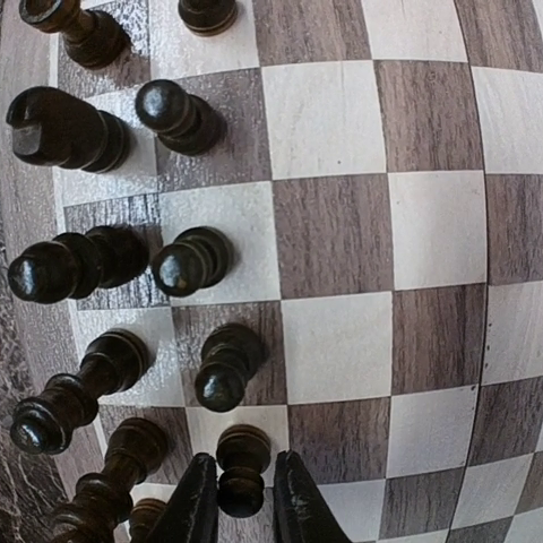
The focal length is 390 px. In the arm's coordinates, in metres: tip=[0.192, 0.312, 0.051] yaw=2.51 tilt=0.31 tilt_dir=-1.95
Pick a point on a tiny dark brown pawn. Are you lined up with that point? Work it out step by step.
Tiny dark brown pawn: pixel (243, 447)
Where the gripper would land: (248, 446)
Gap right in the image: about -0.001 m
Gap up in the image: about 0.005 m
Image right, in the arm's axes = (cos(yaw), sin(yaw)) = (cos(2.51), sin(2.51)) = (-0.807, 0.590)
Image up, in the arm's axes = (-sin(yaw), cos(yaw)) = (-0.590, -0.807)
Move = gap right * image right + gap up * image up = -0.001 * (-0.807, 0.590) + 0.005 * (-0.590, -0.807) = (-0.002, -0.005) m
New position = tip + move = (0.192, 0.312) + (-0.002, -0.005) = (0.190, 0.307) m
Length of the move = sqrt((-0.002)^2 + (-0.005)^2) = 0.005 m
Lined up (within 0.02 m)? 0.005 < 0.02, so yes
